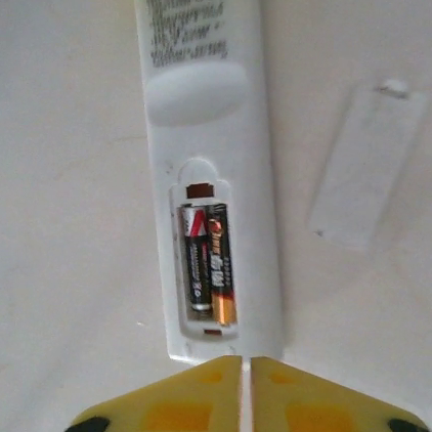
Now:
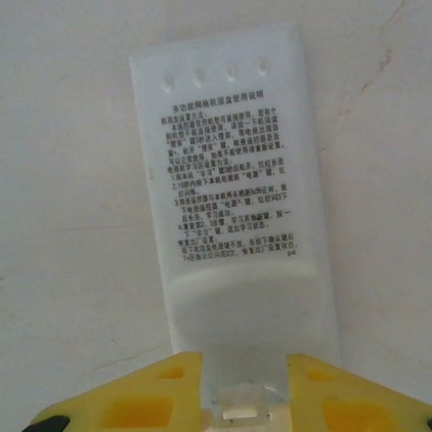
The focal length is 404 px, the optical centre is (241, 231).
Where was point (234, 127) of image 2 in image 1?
out of view
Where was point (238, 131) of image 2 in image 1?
out of view
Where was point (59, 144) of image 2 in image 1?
out of view
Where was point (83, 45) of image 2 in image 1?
out of view
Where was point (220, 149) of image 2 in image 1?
out of view
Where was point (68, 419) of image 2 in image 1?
on the gripper
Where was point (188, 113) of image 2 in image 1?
out of view
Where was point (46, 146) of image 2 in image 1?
out of view
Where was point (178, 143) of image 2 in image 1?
out of view
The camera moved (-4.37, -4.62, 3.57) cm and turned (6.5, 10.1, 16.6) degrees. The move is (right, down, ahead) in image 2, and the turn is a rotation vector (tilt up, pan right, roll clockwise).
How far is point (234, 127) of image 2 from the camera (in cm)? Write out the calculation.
Same point in image 1: out of view, so can't triangulate
Depth by eye ≈ 10.6 cm
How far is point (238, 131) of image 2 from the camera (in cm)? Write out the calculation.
Same point in image 1: out of view, so can't triangulate
Depth by eye ≈ 10.6 cm
